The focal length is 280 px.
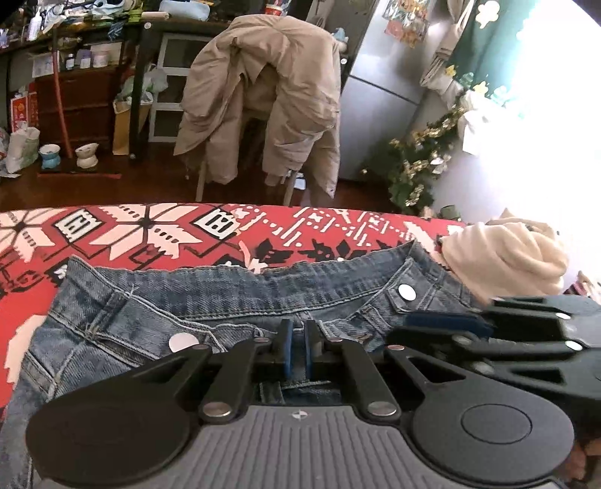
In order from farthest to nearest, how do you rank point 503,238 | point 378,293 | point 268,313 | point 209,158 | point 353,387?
point 209,158, point 503,238, point 378,293, point 268,313, point 353,387

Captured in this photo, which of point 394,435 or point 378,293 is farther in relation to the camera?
point 378,293

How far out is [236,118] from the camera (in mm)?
815

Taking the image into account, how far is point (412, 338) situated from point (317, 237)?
0.479 ft

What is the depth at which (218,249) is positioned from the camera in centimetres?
21.6

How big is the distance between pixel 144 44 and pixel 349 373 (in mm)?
1376

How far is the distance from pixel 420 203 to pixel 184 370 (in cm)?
152.1

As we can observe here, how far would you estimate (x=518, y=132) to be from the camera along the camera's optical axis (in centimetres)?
84.8

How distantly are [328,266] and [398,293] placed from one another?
0.212 ft

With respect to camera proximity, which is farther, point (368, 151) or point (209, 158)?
point (368, 151)

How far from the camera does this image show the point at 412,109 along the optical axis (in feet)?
4.441

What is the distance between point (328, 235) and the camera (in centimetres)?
27.9

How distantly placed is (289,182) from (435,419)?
1040mm

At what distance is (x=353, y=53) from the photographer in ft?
3.483

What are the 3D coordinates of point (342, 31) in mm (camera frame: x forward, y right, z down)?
(1034, 209, -1147)

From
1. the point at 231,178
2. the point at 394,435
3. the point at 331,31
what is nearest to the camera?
the point at 394,435

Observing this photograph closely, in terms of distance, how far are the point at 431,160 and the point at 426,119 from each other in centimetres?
29.7

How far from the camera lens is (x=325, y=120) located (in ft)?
2.484

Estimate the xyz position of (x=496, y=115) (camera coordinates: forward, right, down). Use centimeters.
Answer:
(89.9, 88.1, -66.0)

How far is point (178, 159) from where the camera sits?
4.219 ft

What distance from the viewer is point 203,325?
152mm

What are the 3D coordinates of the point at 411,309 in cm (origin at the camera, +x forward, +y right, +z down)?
(21.5, 9.0, 3.9)

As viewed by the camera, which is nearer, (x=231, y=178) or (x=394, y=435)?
(x=394, y=435)
